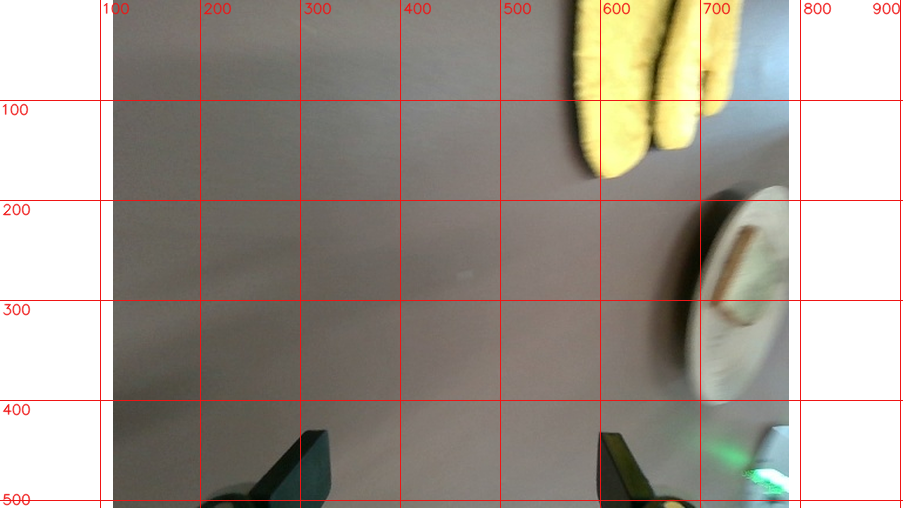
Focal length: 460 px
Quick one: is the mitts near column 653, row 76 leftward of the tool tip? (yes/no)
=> No
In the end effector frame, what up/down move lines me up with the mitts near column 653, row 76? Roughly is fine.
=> 23 centimetres up relative to the gripper axis.
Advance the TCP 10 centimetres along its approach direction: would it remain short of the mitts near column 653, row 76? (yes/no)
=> Yes
